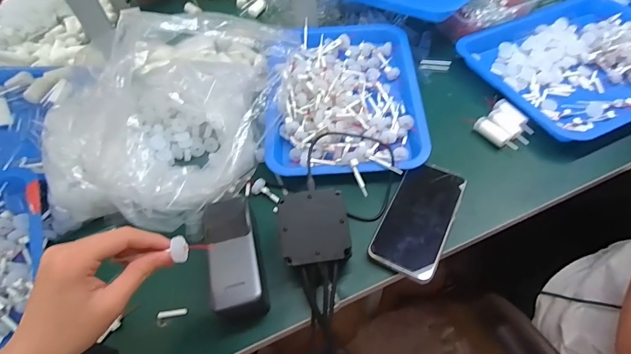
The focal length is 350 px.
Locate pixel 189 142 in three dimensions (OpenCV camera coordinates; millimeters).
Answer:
(-186, -51, 522)

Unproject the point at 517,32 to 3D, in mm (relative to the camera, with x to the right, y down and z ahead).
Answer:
(360, -257, 631)

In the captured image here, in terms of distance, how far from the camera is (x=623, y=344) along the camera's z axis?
0.434 m

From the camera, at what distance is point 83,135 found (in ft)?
1.440

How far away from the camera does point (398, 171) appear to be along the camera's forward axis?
45.7 centimetres

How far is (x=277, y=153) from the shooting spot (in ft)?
1.640

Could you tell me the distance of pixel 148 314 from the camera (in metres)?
0.396

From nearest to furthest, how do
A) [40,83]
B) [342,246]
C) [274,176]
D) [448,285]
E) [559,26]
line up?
[342,246] < [274,176] < [40,83] < [559,26] < [448,285]

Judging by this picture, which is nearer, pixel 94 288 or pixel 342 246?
pixel 94 288

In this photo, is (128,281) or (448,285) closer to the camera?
(128,281)

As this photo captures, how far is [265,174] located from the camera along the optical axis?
0.491 m

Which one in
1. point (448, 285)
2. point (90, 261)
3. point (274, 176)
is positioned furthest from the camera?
point (448, 285)

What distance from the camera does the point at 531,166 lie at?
49.7 centimetres

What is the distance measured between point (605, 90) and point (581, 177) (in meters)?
0.161

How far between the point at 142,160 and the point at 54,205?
141 mm

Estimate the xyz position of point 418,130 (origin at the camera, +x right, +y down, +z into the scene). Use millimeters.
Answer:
(142, -64, 492)

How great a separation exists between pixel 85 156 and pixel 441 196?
0.457 metres

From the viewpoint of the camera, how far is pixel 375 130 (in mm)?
495

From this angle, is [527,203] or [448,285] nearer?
[527,203]

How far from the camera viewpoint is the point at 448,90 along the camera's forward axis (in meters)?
0.565

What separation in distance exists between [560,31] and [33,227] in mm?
840

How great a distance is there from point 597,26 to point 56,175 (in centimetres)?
84.7

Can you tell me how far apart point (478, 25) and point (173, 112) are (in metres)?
0.531
